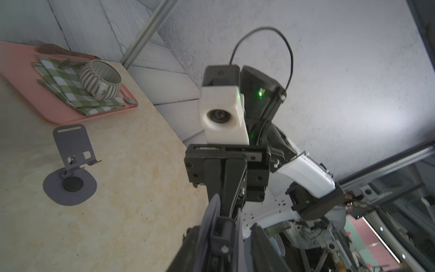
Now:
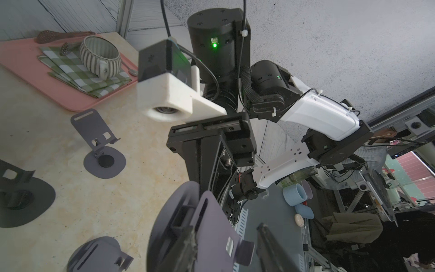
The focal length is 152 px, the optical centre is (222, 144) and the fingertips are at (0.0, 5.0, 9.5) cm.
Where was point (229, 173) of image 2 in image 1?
[240, 204]
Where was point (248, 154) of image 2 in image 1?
[260, 188]
